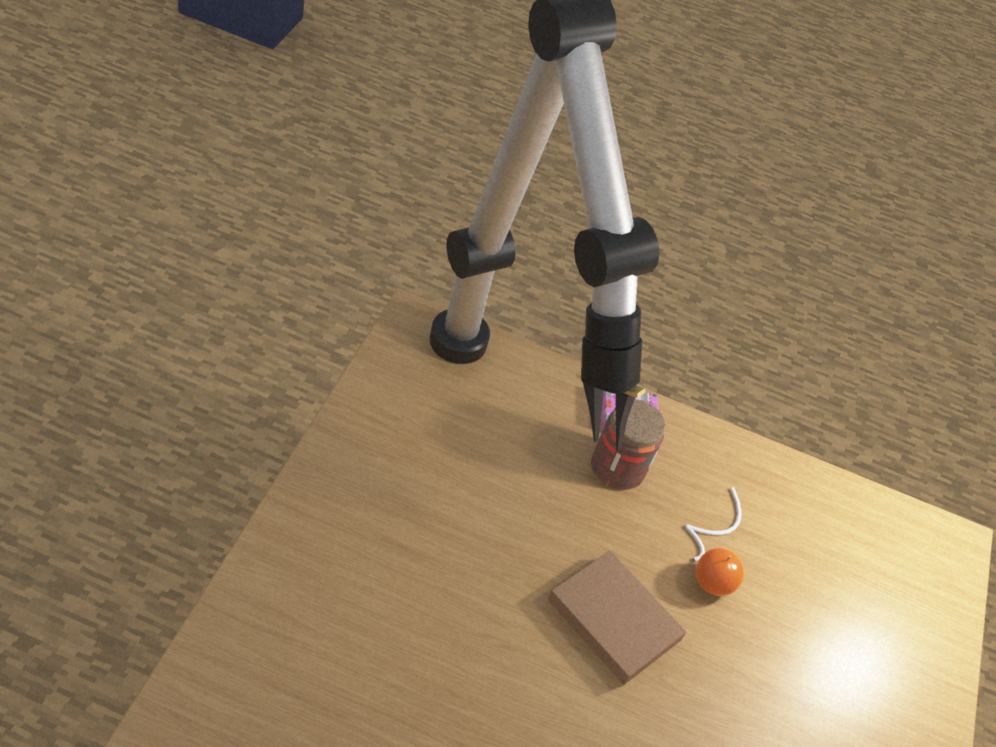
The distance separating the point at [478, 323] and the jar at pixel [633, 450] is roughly 1 foot.
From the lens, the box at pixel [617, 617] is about 5 feet away.
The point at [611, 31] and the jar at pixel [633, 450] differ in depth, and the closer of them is the point at [611, 31].
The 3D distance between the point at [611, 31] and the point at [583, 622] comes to 2 feet.
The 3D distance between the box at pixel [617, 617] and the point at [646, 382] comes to 4 feet.
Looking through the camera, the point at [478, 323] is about 6 feet away.
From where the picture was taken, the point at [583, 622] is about 5 feet away.
